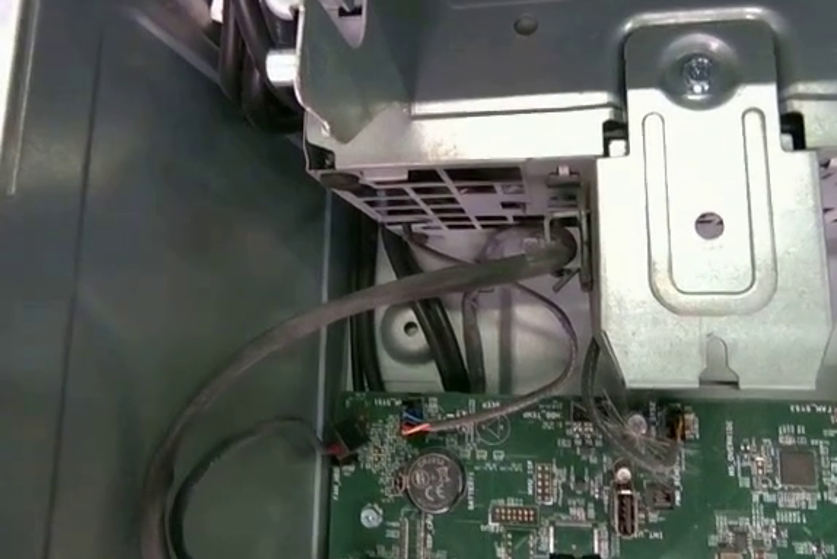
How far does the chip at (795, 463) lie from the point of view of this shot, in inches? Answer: Approximately 7.5 in.
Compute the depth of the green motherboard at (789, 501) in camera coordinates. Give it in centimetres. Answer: Approximately 18.9 cm.
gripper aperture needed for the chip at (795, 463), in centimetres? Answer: roughly 1.2 cm
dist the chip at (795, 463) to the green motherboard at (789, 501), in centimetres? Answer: Best guess: 1.3 cm.
